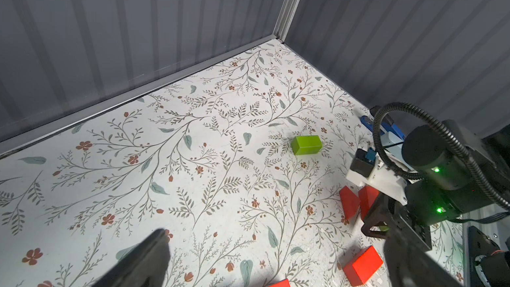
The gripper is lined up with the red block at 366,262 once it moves 0.15m right and 0.28m down.
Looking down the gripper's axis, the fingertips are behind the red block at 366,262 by 0.16m.
